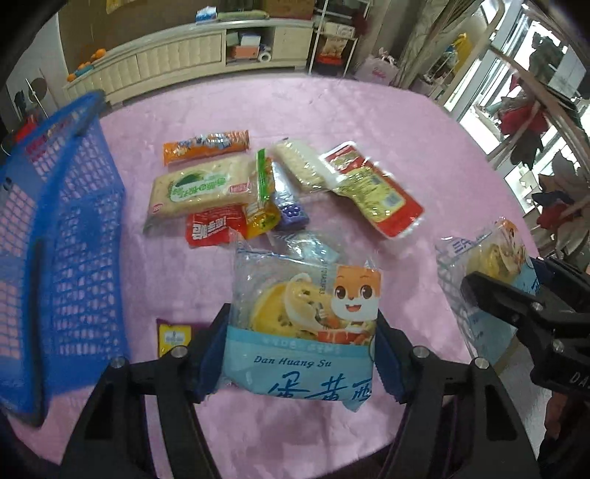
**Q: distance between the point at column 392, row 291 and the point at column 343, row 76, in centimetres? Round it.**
They're about 178 centimetres apart.

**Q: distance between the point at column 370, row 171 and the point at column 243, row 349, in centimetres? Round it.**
They're about 22 centimetres apart.

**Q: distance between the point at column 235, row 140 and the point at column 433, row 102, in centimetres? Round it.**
They're about 56 centimetres apart.

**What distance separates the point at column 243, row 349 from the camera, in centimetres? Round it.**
8 centimetres, roughly.

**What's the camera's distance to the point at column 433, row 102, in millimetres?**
Approximately 445 millimetres.

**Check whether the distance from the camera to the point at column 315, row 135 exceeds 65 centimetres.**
no

